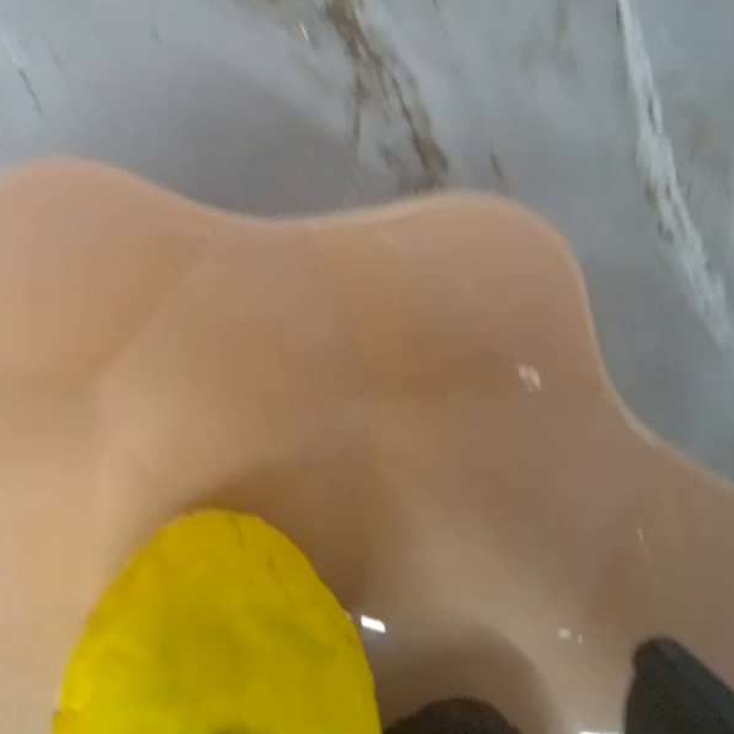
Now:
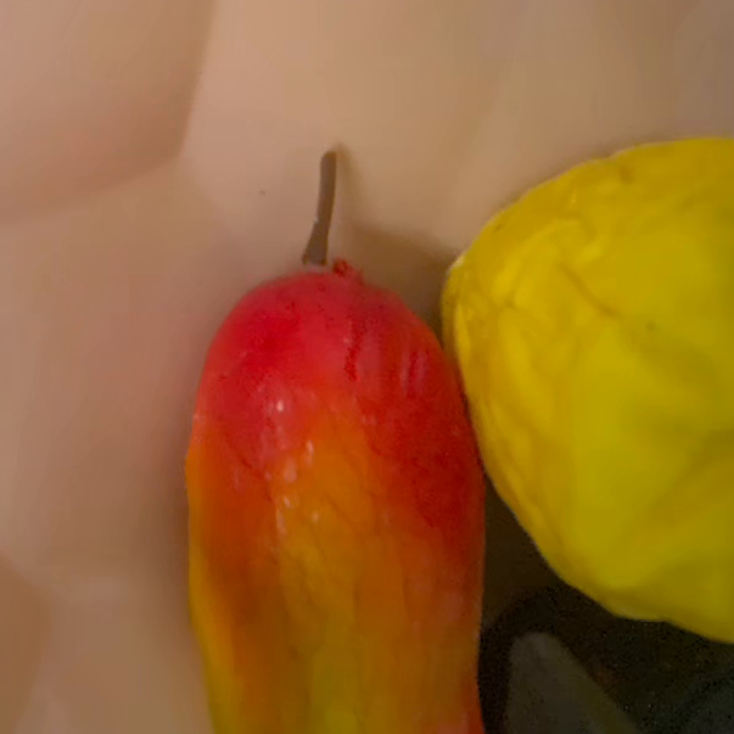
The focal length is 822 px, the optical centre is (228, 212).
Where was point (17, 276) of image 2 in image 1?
out of view
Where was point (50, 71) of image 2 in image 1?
out of view
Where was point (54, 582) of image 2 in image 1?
out of view
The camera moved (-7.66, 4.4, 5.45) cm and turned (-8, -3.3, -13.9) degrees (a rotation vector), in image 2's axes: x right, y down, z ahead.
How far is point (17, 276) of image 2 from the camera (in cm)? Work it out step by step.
Same point in image 1: out of view, so can't triangulate
Estimated depth: about 11.1 cm
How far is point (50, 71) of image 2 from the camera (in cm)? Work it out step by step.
Same point in image 1: out of view, so can't triangulate
Estimated depth: about 10.3 cm
